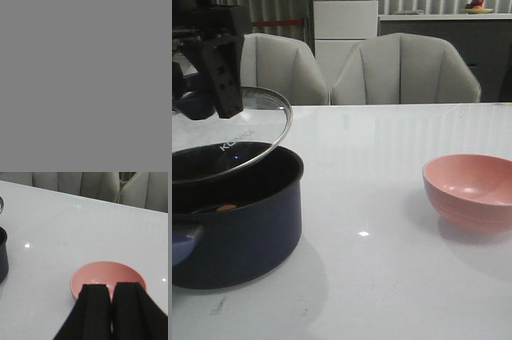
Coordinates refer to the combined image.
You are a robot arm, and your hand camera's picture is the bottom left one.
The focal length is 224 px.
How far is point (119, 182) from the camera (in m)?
1.123
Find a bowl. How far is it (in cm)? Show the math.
Location: (108, 278)
Edges: (70, 279), (145, 281)
Apparent size = √((145 - 70)² + (281 - 279)²) = 75 px
Actual size ≈ 13.6 cm
Distance from the camera = focal length · actual size / apparent size = 224 · 13.6 / 75 = 40.6 cm
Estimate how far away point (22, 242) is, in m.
0.599
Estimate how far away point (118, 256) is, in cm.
58.1
